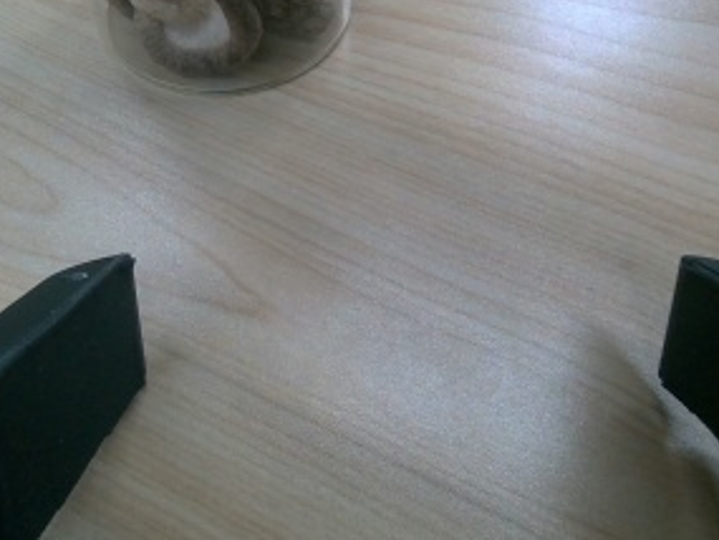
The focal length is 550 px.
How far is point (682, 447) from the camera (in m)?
0.094
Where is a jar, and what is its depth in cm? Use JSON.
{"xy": [220, 6], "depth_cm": 11.2}
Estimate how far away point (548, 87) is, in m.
0.133
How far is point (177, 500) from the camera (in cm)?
8.7
